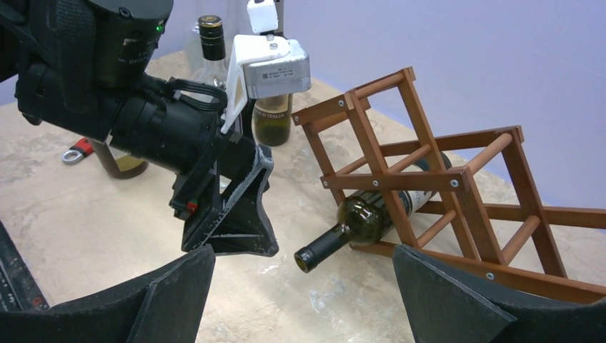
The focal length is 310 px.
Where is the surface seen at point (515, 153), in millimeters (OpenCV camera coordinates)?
(232, -24, 344)

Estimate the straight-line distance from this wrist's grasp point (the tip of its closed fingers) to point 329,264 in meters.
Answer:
0.339

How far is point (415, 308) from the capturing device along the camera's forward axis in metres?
0.117

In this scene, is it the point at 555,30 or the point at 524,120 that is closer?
the point at 555,30

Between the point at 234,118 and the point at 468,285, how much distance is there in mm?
167

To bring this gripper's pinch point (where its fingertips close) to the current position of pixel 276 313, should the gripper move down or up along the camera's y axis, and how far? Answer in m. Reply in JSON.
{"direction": "down", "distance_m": 0.148}

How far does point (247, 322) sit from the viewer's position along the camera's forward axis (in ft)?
1.314

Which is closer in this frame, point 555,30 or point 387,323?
point 387,323

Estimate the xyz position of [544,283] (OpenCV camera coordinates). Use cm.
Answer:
(20.4, 9.3, 26.4)

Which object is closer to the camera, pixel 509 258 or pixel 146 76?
pixel 146 76

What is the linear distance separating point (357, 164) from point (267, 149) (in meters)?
0.314

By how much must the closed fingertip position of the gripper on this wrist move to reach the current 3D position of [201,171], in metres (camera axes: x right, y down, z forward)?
(-0.074, -0.039, 0.076)

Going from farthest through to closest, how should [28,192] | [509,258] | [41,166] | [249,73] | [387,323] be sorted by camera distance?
[41,166]
[28,192]
[387,323]
[509,258]
[249,73]

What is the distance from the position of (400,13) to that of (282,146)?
36.5cm

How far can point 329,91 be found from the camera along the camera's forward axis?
31.95 inches

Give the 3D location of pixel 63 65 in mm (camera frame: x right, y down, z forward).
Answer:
(-126, -57, 158)

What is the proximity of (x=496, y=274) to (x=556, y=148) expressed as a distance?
0.401m

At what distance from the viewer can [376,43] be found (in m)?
0.697

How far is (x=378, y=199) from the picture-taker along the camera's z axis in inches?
16.50

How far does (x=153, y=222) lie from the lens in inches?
19.33

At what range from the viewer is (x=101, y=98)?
18.9cm

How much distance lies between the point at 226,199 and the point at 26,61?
0.137m

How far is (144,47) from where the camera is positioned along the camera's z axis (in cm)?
16.4

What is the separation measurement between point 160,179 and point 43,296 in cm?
22.9

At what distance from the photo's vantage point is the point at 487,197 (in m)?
0.597

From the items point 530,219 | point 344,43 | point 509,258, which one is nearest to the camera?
point 509,258

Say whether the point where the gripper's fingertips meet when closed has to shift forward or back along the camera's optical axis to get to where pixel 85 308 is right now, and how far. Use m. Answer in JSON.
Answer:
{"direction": "back", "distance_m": 0.080}
